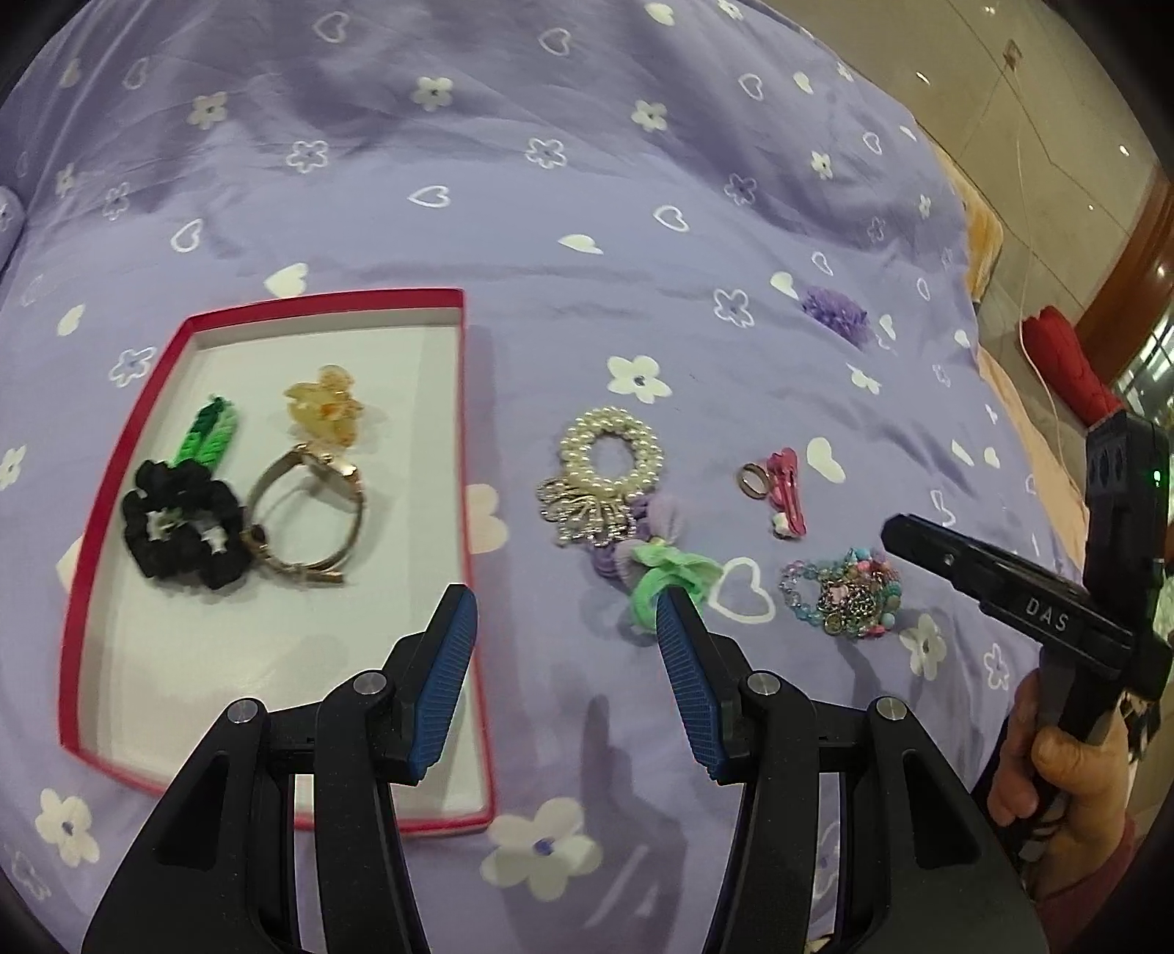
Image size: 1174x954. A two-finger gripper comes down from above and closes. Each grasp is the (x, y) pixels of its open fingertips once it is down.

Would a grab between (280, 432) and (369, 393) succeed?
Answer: Yes

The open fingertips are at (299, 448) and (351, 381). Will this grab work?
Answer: Yes

